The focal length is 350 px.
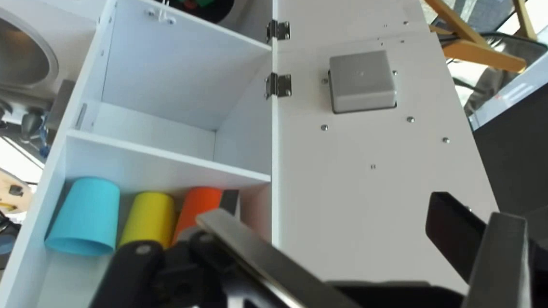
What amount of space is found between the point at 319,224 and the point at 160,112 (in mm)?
376

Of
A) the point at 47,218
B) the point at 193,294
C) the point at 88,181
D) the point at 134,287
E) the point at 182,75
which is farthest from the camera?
the point at 182,75

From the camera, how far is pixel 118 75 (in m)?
0.563

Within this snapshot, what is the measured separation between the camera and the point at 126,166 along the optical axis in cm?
42.7

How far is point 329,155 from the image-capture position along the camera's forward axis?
0.479m

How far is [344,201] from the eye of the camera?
1.451 feet

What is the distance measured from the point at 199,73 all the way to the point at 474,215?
0.497 m

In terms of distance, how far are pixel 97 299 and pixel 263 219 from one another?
36.8 cm

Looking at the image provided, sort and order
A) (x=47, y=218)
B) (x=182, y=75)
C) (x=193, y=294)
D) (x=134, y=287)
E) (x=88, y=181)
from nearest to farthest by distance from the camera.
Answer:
(x=134, y=287)
(x=193, y=294)
(x=47, y=218)
(x=88, y=181)
(x=182, y=75)

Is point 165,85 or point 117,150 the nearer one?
point 117,150

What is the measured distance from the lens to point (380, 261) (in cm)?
39.8

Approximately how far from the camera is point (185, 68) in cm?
55.5

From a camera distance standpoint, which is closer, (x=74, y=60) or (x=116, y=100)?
(x=74, y=60)

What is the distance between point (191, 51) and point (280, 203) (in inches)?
10.43

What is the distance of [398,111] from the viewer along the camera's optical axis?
0.507m

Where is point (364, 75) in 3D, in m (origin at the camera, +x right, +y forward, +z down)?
(0.132, 0.516, -0.114)

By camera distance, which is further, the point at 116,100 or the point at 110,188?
the point at 116,100

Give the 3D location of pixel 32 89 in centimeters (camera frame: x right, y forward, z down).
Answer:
(-37.6, 54.4, -10.1)

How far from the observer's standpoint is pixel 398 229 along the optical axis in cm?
41.6

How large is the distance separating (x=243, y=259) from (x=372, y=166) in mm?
398

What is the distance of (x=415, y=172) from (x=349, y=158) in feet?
0.275

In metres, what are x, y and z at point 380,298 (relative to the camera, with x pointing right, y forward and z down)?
(0.027, 0.089, 0.036)

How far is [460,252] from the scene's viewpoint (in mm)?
137
